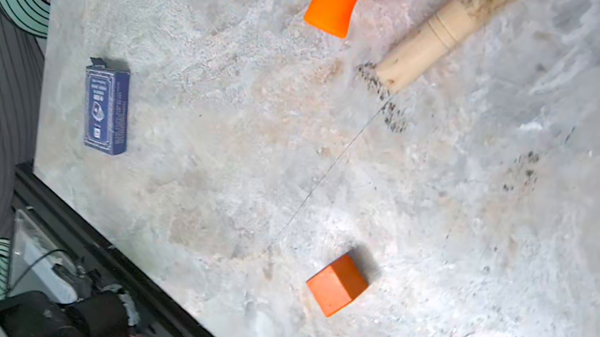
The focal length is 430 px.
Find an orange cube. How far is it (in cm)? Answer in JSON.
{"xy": [338, 283], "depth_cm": 31.7}
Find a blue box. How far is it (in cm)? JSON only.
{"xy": [105, 82], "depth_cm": 49.1}
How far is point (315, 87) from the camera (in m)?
0.35
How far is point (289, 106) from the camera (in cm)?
36.5
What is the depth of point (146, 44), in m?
0.47
